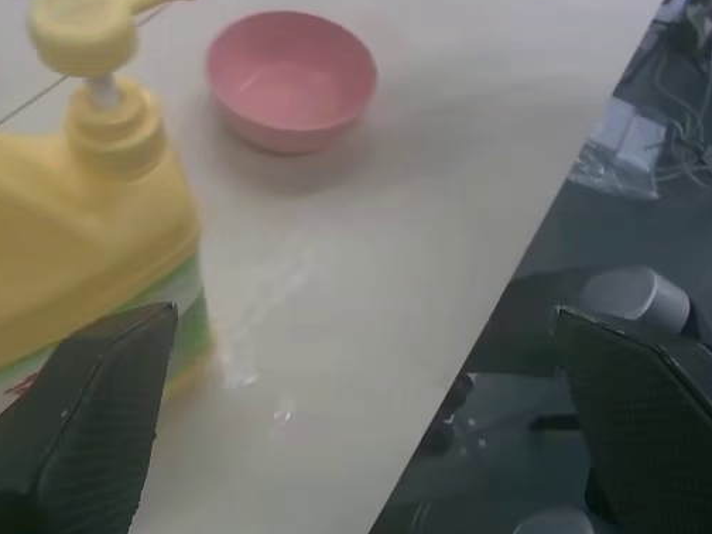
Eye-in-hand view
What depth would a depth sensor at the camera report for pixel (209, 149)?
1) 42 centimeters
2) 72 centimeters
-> 1)
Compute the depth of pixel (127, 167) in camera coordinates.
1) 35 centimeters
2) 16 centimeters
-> 2)
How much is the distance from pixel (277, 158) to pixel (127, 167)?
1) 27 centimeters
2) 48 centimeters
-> 1)
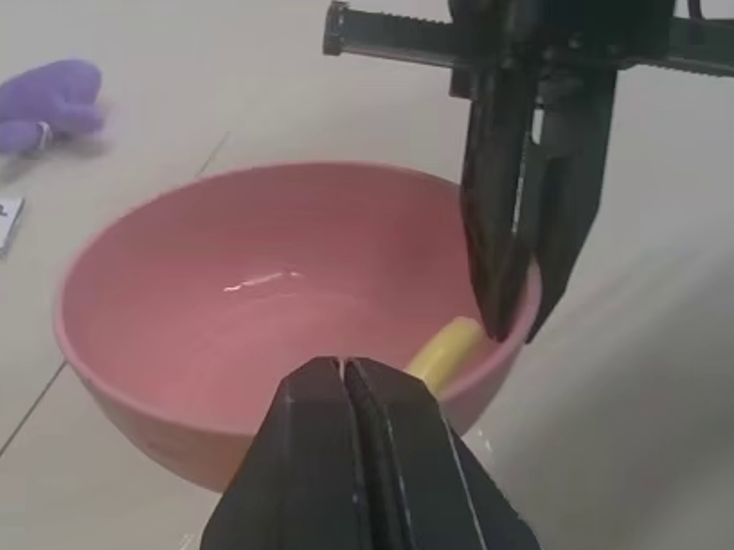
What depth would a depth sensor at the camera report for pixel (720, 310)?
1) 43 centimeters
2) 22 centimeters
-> 1)
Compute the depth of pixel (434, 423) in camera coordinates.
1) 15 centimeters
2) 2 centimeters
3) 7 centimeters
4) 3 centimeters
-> 3)
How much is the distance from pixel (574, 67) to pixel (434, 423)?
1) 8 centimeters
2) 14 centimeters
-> 2)
